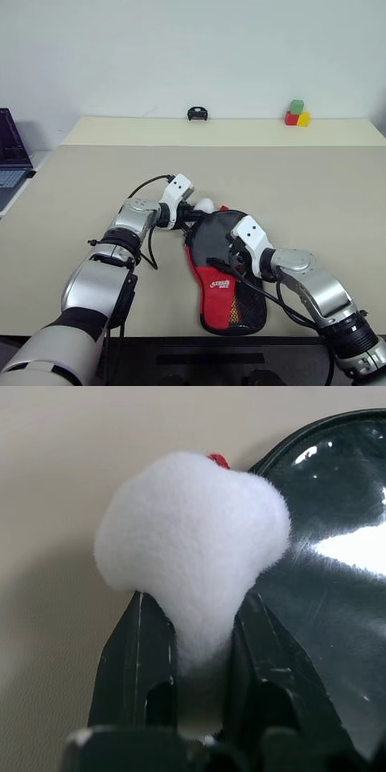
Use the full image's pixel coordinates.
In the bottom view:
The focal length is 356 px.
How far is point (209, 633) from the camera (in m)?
0.069
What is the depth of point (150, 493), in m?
0.071
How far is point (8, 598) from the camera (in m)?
0.111
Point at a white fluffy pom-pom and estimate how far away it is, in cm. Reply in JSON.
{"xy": [188, 542], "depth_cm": 6.9}
